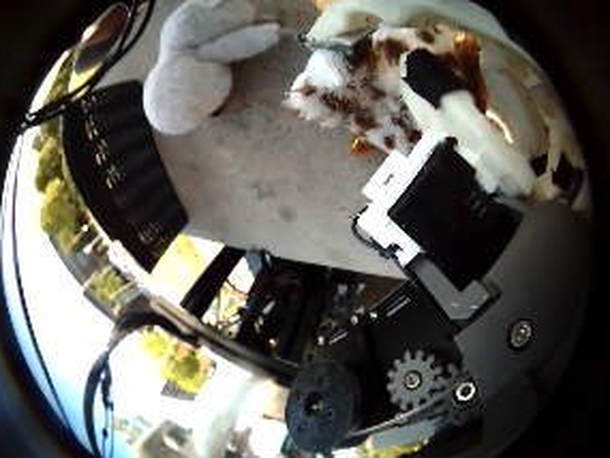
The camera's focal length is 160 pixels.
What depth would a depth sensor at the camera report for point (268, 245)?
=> approximately 278 millimetres
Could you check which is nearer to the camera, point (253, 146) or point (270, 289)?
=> point (253, 146)
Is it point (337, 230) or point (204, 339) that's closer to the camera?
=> point (337, 230)
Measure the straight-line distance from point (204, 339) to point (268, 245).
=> approximately 254 millimetres
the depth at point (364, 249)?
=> approximately 220 millimetres
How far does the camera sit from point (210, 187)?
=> approximately 222 millimetres
